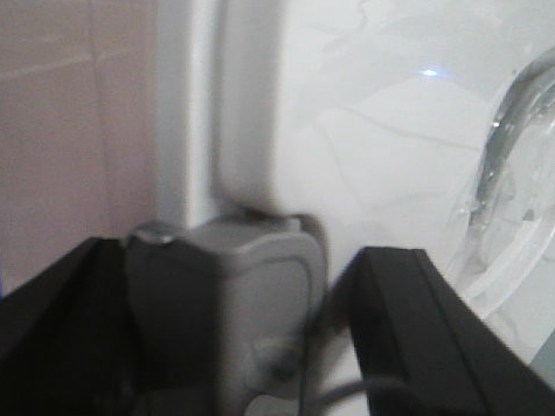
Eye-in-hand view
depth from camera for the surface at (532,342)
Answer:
31.5 centimeters.
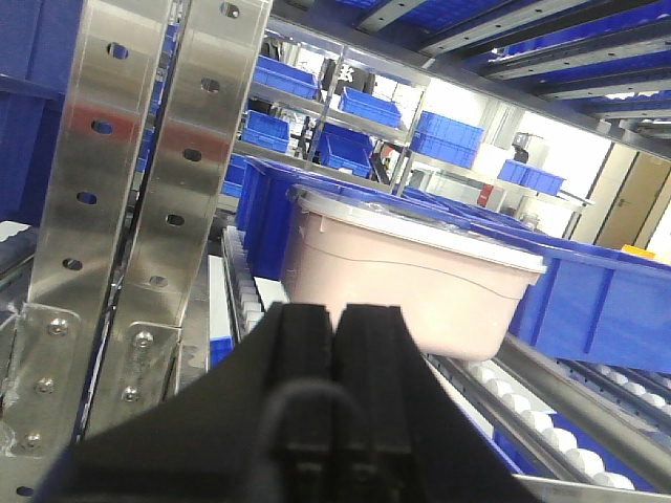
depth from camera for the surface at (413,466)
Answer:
6.8 centimeters.
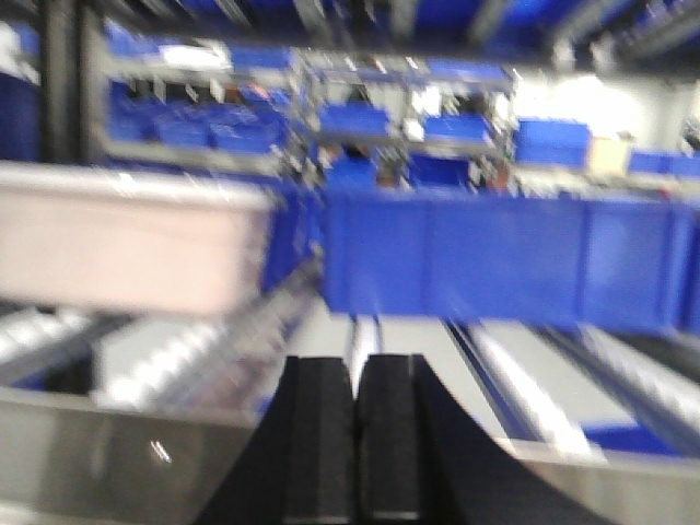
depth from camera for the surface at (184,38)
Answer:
102.8 centimeters.
